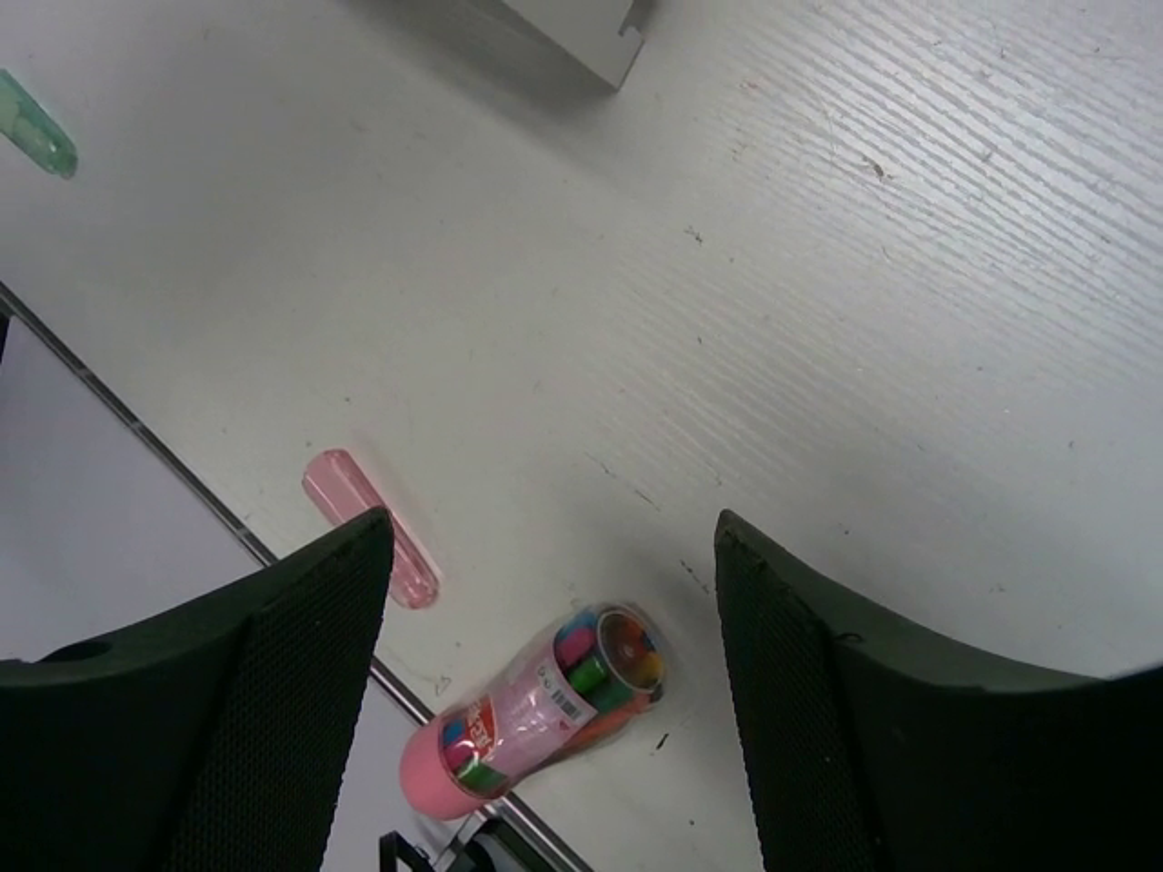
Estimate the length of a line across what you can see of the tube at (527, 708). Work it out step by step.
Actual span ≈ 3.8 cm
Edge pixels: (502, 673), (562, 757)
Span in the image = √((562 - 502)² + (757 - 673)²) = 103 px
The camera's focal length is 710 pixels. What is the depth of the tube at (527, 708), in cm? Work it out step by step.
Depth = focal length × actual span / span in the image = 710 × 3.8 / 103 = 26.2 cm
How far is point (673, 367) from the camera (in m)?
0.263
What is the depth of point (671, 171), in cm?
25.3
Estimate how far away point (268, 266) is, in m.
0.342
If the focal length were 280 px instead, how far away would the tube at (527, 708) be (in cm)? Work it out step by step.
Depth = focal length × actual span / span in the image = 280 × 3.8 / 103 = 10.3 cm
